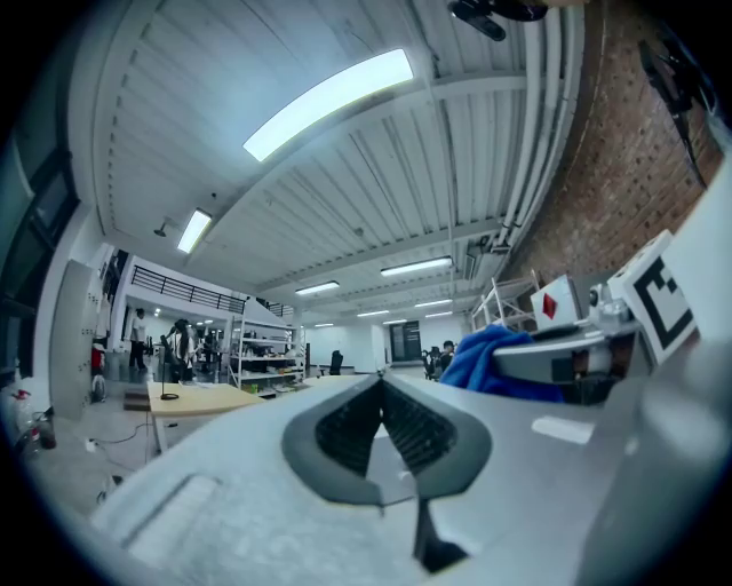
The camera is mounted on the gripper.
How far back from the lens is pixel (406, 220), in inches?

87 inches

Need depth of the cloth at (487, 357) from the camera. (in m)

0.15 meters

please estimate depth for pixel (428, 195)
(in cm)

178 centimeters

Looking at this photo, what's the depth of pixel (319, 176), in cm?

148 centimeters

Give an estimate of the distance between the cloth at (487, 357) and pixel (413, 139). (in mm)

1707 millimeters

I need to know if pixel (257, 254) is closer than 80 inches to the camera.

No

